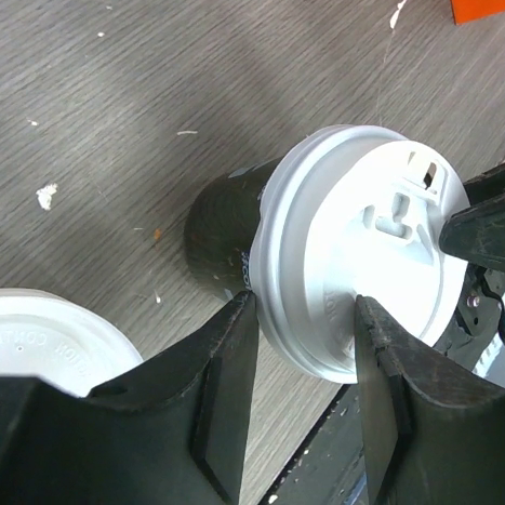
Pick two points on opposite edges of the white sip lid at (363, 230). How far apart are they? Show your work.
Actual size ≈ 8.4 cm
Edges: (335, 380), (383, 129)
Size in pixels = √((383 - 335)² + (380 - 129)²) = 256 px
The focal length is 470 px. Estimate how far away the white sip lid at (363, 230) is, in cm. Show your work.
Depth = focal length × actual size / size in pixels = 470 × 8.4 / 256 = 15.4 cm
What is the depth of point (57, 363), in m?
0.155
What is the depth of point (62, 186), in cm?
18.2
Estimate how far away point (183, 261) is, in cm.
21.7
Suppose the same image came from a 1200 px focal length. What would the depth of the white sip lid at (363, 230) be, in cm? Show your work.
Depth = focal length × actual size / size in pixels = 1200 × 8.4 / 256 = 39.4 cm
